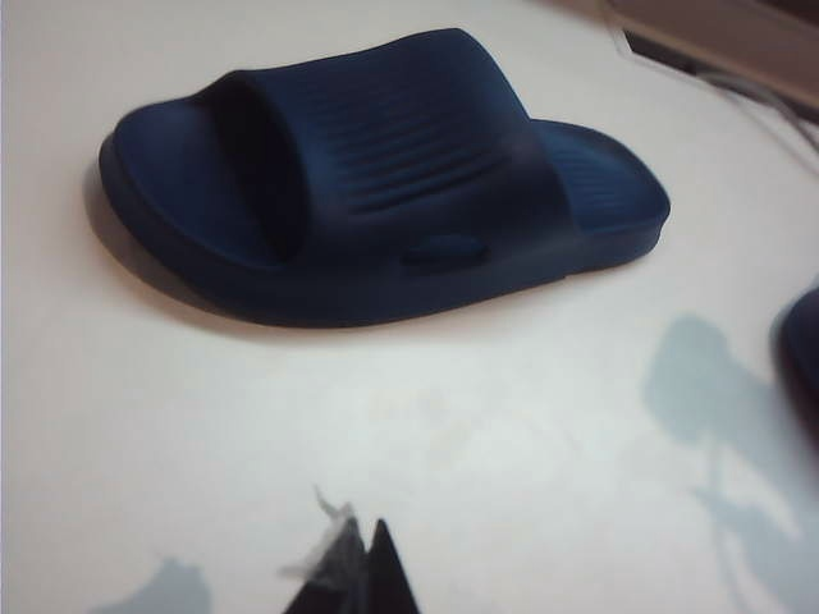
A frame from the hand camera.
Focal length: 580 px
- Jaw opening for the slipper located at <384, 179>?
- approximately 107 mm
